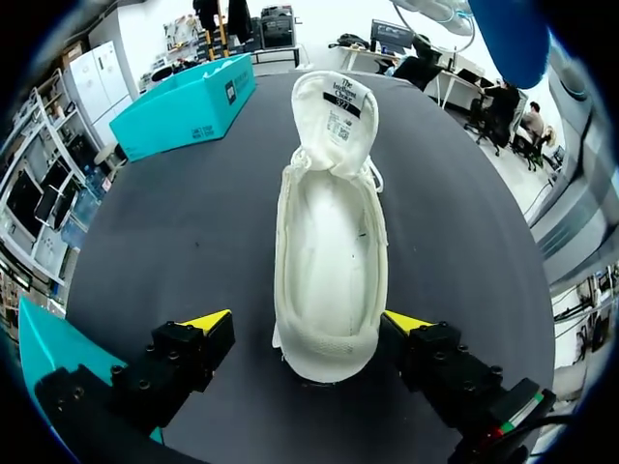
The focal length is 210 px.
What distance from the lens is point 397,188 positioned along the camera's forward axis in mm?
278

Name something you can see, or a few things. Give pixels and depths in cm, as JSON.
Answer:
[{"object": "tongue", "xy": [335, 106], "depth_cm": 13.2}]

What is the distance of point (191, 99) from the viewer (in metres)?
0.269

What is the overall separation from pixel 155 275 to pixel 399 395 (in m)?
0.319

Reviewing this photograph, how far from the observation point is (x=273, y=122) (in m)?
0.387

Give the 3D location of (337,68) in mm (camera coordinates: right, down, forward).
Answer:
(433, -2479, 2215)

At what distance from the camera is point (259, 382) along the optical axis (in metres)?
0.156

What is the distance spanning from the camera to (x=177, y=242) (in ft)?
0.776

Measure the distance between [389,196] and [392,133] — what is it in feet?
0.645

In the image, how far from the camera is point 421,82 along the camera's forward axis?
1.425 meters

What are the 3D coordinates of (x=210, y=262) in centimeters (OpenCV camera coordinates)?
(-11.5, 3.0, 22.2)

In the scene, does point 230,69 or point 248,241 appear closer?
point 248,241

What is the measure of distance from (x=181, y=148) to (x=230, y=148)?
142 mm

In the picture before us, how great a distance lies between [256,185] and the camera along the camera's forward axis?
11.16 inches

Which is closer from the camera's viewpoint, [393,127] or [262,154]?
[262,154]

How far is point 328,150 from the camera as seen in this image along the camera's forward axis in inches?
6.16

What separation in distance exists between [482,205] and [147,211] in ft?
1.922

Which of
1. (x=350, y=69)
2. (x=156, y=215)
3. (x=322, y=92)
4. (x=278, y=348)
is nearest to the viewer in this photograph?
(x=322, y=92)
